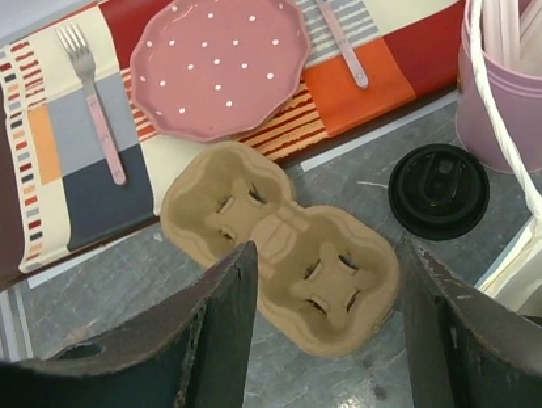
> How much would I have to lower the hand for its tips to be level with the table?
I'd estimate 11.9 in.
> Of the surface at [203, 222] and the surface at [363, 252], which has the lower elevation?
The surface at [203, 222] is lower.
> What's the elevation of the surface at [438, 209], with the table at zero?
Its height is 0.7 in.
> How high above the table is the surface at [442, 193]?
It's 0.7 in up.
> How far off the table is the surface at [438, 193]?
Its height is 0.7 in.
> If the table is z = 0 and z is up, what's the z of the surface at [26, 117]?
It's 0.0 in up.
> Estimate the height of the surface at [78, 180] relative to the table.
Its height is 0.0 in.
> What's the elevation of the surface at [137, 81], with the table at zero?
It's 0.8 in up.
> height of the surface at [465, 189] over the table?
It's 0.7 in up.
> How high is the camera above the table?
It's 17.6 in up.
